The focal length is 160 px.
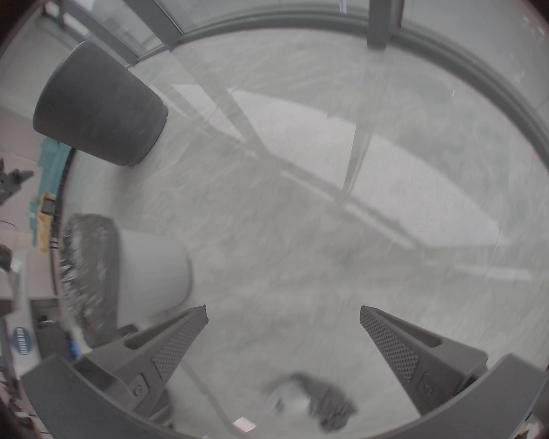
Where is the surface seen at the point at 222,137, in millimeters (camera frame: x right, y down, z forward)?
(-138, -218, 405)

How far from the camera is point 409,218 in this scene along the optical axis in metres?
0.250

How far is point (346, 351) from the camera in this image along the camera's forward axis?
24.2 cm

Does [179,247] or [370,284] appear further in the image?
[179,247]

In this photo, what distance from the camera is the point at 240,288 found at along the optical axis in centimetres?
32.4

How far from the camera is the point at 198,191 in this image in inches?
15.64

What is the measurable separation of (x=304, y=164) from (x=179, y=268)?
0.348m

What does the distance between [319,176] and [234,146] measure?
225mm

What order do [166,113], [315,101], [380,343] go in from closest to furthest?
[380,343], [315,101], [166,113]

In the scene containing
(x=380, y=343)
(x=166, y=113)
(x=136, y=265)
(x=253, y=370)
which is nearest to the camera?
(x=380, y=343)

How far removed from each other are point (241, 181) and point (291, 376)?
0.441m

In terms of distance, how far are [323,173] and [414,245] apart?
0.221 metres

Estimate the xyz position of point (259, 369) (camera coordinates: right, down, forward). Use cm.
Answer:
(-3.7, 33.2, 28.1)

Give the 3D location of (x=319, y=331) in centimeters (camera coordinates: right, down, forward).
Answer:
(8.3, 21.2, 26.5)

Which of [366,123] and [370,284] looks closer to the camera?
[370,284]

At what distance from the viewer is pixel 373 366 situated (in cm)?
21.8

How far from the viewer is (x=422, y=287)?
0.725 feet

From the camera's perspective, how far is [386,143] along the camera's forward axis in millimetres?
284

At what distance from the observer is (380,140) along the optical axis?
0.951 feet

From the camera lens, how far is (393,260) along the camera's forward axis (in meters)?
0.248

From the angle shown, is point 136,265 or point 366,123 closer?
point 136,265

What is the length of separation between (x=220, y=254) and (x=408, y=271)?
0.379 meters

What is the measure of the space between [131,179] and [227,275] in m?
0.569
